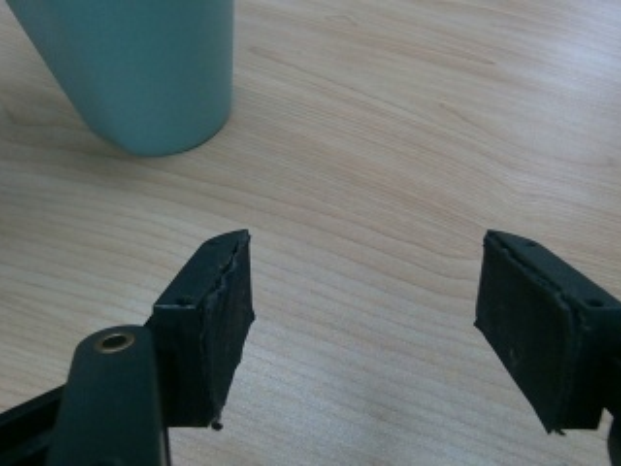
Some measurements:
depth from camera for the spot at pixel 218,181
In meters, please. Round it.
about 0.19 m
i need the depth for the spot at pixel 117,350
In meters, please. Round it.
about 0.06 m
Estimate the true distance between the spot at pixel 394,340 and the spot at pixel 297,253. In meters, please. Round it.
about 0.05 m
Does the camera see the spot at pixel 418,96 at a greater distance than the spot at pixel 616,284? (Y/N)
Y
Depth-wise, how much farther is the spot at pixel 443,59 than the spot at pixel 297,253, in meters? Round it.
about 0.08 m
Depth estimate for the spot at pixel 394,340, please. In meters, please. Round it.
about 0.15 m
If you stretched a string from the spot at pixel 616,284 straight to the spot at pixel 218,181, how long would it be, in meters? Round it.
about 0.18 m
